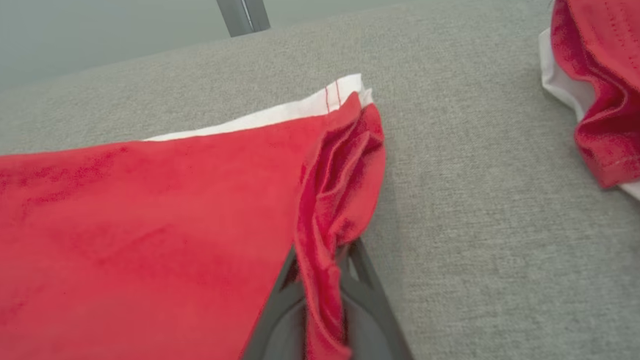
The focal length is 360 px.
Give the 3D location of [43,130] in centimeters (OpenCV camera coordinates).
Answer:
(-20.3, -3.7, 26.1)

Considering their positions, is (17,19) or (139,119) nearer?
(139,119)

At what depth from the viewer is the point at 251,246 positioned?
0.424ft

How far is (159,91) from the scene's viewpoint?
0.267m

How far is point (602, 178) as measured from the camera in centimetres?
14.0

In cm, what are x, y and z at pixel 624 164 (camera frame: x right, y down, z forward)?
(11.4, -0.6, 13.5)

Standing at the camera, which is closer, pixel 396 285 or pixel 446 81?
pixel 396 285

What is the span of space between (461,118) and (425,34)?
9.6cm

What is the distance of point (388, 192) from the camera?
160 mm

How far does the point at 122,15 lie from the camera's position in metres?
0.615

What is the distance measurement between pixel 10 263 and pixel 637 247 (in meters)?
0.241

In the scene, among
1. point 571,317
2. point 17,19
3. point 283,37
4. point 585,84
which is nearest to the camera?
point 571,317

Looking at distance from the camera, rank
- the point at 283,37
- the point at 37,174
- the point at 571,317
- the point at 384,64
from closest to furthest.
1. the point at 571,317
2. the point at 37,174
3. the point at 384,64
4. the point at 283,37

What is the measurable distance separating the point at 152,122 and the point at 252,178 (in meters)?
0.119

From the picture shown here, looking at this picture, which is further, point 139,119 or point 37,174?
point 139,119

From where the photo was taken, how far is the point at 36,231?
0.512 feet

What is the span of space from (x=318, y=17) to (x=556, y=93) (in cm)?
52.3

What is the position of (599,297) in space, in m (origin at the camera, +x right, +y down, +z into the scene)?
(0.093, 0.039, 0.116)

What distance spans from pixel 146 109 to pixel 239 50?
9.1 cm

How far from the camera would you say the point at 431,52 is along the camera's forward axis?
0.235 metres

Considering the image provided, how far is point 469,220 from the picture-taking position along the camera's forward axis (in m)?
0.144

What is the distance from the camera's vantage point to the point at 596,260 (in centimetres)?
12.4

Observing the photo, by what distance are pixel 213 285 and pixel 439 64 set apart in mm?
181
